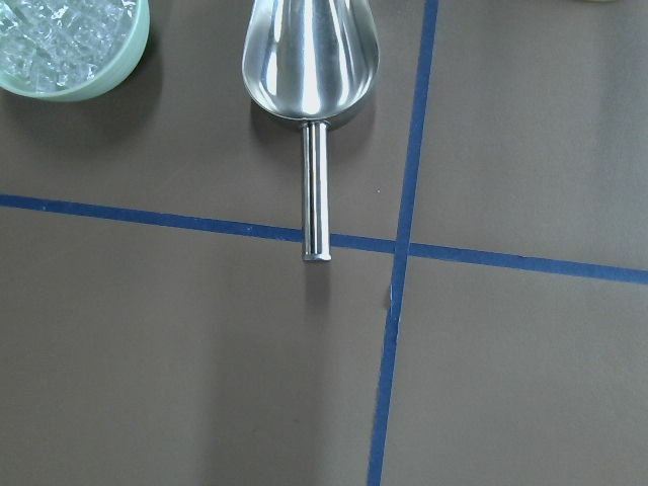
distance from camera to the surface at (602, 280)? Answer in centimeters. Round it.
Close to 34 cm.
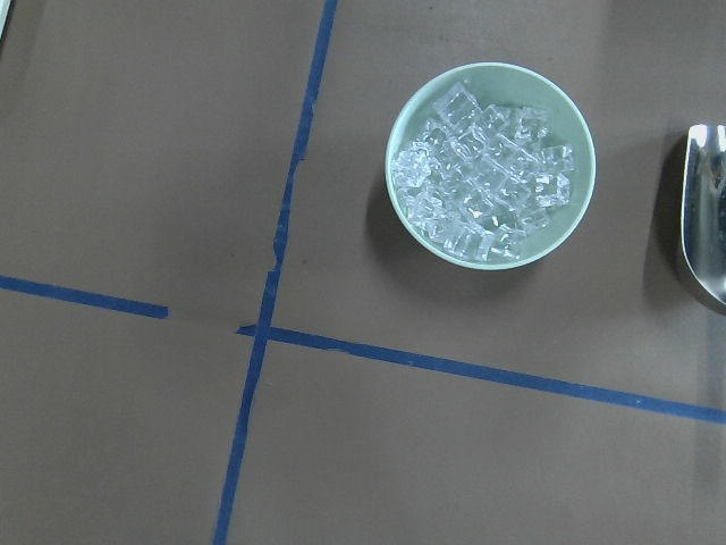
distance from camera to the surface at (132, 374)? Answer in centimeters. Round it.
Close to 39 cm.
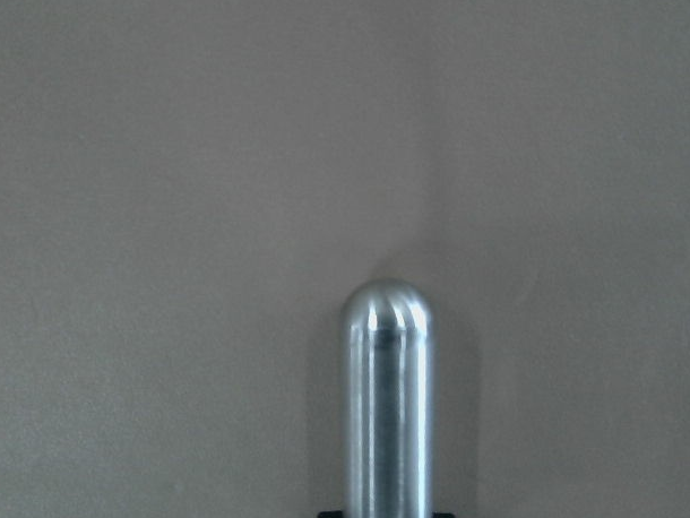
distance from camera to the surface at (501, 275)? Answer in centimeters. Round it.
Close to 14 cm.
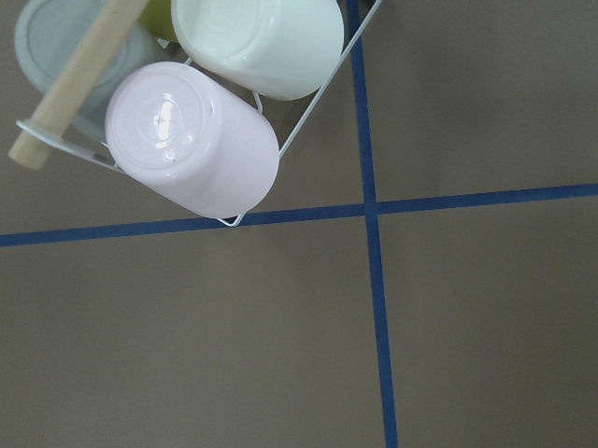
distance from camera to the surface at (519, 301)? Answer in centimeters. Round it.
Close to 35 cm.
